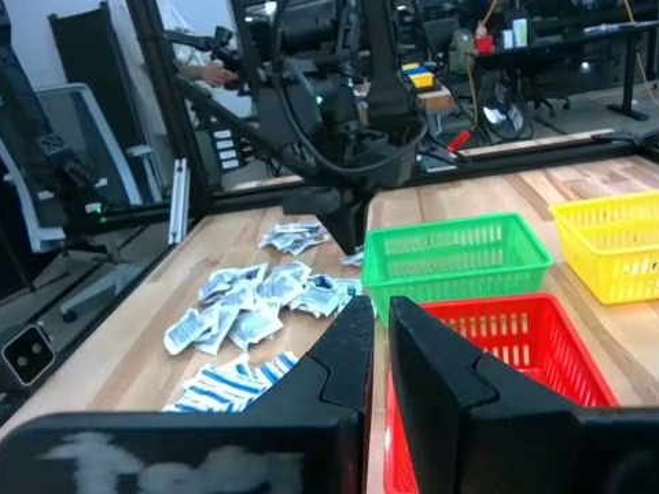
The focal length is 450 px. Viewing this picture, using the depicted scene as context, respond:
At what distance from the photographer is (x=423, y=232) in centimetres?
44.7

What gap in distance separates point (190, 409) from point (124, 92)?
363.6 centimetres

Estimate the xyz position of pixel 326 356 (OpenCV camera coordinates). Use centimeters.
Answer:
(-0.1, 1.8, 7.5)

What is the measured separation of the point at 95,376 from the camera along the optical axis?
1.331 feet

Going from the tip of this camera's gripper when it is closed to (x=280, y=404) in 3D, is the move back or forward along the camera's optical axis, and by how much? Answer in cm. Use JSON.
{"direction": "back", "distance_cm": 5.1}

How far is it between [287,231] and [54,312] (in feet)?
7.232

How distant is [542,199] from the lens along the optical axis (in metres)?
0.581

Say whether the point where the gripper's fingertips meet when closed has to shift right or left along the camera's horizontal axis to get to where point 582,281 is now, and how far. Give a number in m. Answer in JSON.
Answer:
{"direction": "right", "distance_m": 0.218}

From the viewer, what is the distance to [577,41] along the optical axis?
339.3 centimetres

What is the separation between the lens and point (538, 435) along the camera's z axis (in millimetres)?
43

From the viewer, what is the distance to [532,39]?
344.7cm

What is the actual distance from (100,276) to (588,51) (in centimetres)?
404.2

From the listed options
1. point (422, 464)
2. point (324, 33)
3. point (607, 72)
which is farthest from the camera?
point (607, 72)

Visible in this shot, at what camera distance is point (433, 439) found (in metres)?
0.072

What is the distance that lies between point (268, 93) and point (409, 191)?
35.8 cm

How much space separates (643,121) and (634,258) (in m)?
3.935

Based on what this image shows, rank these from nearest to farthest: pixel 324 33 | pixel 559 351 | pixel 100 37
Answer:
1. pixel 559 351
2. pixel 324 33
3. pixel 100 37

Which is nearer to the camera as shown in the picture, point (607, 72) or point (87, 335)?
point (87, 335)

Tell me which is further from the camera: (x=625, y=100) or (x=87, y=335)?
(x=625, y=100)

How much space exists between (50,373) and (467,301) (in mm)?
381

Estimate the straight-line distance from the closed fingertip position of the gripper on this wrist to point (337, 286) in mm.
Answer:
360

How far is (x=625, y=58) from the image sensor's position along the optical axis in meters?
3.635

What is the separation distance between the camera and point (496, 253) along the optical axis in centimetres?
44.0

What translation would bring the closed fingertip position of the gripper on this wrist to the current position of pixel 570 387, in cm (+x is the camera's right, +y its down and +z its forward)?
(12.6, 6.4, 14.5)

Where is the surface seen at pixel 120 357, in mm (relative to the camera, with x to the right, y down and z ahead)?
(-198, 105, 429)

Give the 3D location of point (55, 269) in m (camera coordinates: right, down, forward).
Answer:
(-1.745, 0.144, 2.898)

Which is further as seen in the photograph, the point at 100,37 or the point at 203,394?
the point at 100,37
